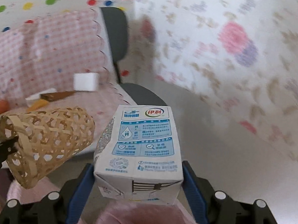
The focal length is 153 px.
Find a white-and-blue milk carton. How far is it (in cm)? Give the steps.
Location: (141, 149)
Edges: (94, 154), (181, 155)
Apparent size = √((181 - 94)² + (155 - 154)²) = 87 px
Real size ≈ 6.7 cm
Distance = focal length · real size / apparent size = 153 · 6.7 / 87 = 11.8 cm
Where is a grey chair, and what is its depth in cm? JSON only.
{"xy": [116, 32], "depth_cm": 53.5}
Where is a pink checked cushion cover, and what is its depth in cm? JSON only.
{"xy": [47, 44], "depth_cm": 46.1}
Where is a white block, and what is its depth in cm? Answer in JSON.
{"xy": [85, 81], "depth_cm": 53.3}
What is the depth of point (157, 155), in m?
0.115
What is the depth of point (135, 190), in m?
0.107
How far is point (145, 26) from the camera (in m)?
0.696
